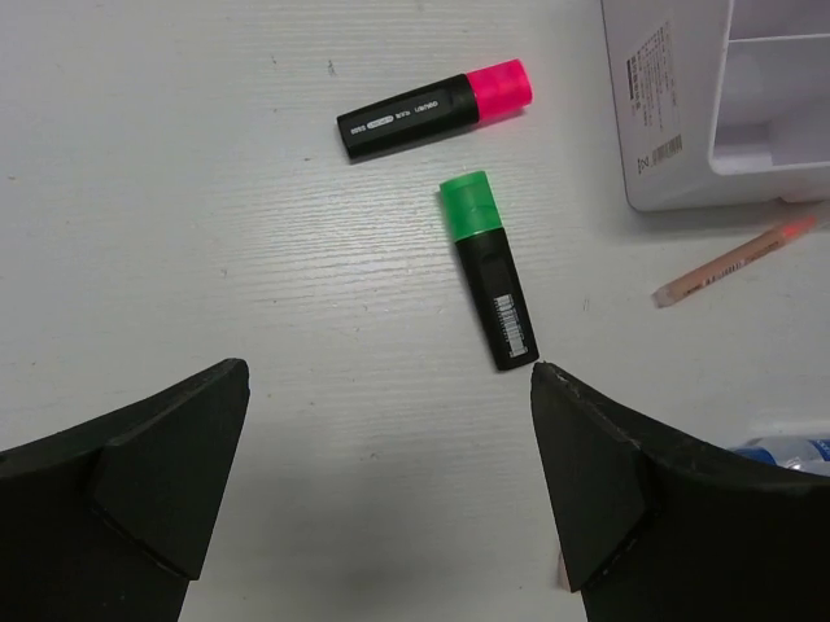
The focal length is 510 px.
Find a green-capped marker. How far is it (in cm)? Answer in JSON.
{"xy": [474, 220], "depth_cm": 26.4}
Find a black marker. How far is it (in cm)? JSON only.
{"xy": [480, 96], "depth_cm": 26.8}
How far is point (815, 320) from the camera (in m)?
0.30
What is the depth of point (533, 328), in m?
0.28
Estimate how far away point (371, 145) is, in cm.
26.8
